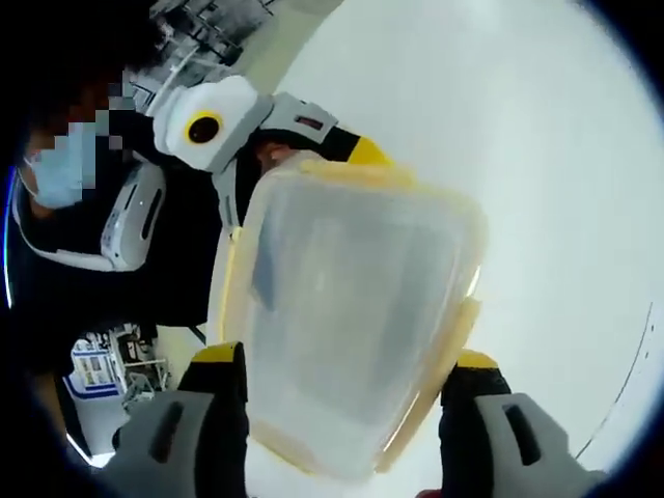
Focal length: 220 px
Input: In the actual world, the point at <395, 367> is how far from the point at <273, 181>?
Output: 17 cm.
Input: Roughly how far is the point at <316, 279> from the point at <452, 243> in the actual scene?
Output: 12 cm.
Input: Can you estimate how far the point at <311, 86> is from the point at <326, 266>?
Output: 24 cm.
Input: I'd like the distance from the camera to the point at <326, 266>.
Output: 19 cm.
